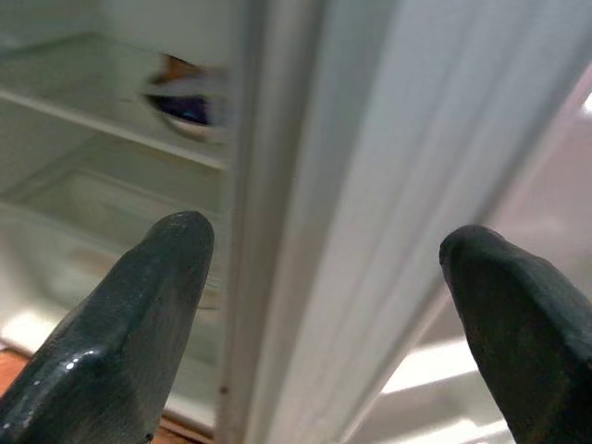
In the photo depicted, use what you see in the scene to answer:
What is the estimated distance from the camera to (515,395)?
7.0cm

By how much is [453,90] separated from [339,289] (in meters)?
0.124

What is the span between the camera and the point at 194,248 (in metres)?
0.086

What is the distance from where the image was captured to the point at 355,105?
151 mm

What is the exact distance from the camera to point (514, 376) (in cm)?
7.0

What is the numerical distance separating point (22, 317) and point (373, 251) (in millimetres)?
681

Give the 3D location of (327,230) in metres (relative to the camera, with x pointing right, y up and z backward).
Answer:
(0.016, -0.008, -0.196)

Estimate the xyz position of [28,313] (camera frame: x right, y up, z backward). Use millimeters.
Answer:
(-457, -165, -625)

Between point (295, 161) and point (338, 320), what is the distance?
10.5cm

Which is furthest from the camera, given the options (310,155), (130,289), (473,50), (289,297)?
(289,297)

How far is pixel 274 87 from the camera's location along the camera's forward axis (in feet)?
0.529

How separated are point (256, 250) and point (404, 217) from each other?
0.323 ft

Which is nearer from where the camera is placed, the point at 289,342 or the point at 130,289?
the point at 130,289

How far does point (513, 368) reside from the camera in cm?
7.0

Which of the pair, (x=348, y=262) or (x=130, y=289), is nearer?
(x=130, y=289)

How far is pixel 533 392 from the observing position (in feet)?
0.213

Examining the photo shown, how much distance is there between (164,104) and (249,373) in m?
0.268

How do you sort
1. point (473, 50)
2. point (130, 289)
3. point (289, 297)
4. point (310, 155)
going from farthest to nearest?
point (289, 297), point (310, 155), point (473, 50), point (130, 289)

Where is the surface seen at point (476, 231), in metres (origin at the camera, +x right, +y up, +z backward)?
(0.045, -0.004, -0.092)

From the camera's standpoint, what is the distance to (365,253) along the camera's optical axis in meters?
0.187

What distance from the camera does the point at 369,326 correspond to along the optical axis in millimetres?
212

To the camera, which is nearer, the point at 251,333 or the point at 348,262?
the point at 348,262

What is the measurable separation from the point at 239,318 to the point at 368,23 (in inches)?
8.61
